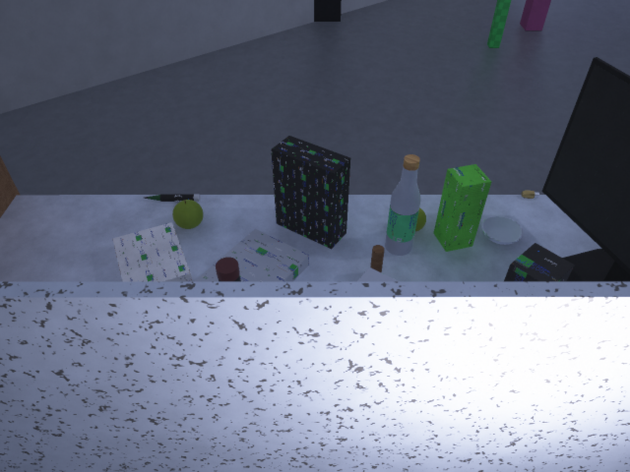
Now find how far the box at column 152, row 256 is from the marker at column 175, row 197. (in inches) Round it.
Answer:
9
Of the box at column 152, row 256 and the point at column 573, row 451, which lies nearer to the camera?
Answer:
point at column 573, row 451
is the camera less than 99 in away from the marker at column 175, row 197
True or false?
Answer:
true
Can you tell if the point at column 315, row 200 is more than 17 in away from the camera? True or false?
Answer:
true
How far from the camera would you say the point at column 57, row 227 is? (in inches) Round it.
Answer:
46
